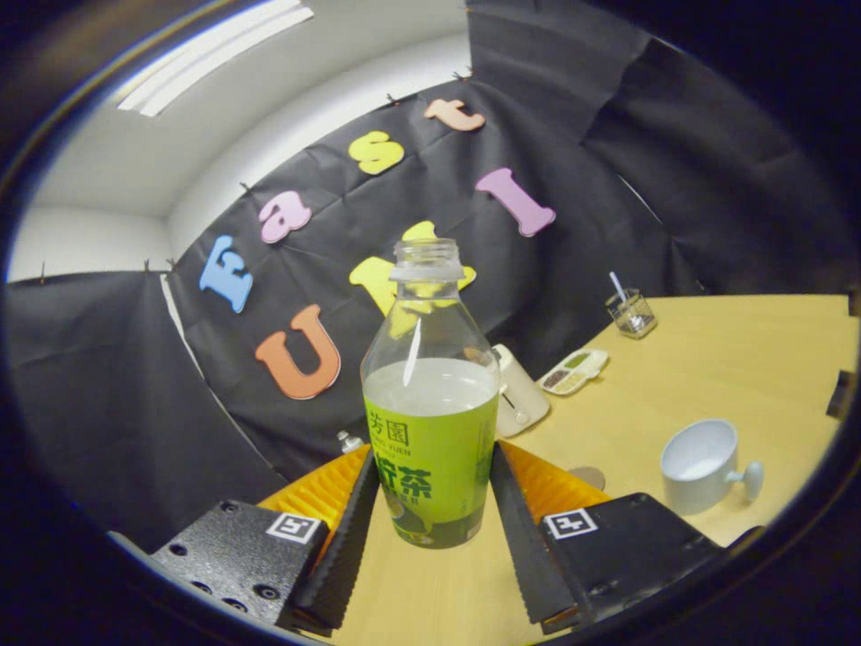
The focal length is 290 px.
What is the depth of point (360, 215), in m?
0.915
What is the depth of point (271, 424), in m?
0.857
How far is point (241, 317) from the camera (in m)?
0.916
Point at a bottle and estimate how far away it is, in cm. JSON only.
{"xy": [430, 369], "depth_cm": 10.8}
